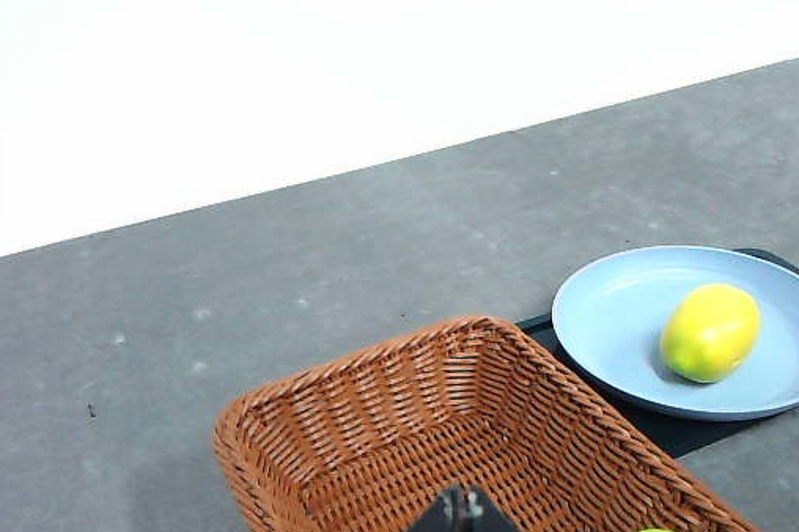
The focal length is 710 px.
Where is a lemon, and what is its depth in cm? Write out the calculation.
Pixel: (710, 334)
Edge pixels: (687, 378), (733, 286)
Apparent size = sqrt((733 - 687)^2 + (378 - 286)^2) = 103 px
True size ≈ 7.0 cm
Depth = focal length * true size / apparent size = 710 * 7.0 / 103 = 48.3 cm
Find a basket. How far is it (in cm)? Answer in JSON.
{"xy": [335, 452], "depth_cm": 43.5}
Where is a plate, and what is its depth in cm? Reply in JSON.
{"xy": [612, 309], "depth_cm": 55.2}
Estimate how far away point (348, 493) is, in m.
0.42
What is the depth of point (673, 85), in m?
0.95
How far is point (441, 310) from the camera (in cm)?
57.6
